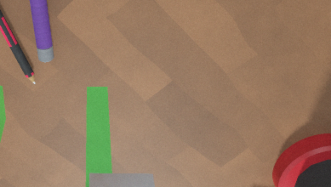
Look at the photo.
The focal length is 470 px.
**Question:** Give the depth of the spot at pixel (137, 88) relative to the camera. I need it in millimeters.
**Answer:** Close to 418 mm.

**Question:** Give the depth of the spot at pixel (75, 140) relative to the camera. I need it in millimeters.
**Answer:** Close to 443 mm.

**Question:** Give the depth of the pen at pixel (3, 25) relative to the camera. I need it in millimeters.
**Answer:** Close to 358 mm.

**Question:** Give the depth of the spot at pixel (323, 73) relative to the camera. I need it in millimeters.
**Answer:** Close to 434 mm.

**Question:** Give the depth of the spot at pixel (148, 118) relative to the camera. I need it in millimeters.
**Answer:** Close to 438 mm.

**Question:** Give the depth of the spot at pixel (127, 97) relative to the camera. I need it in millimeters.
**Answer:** Close to 422 mm.

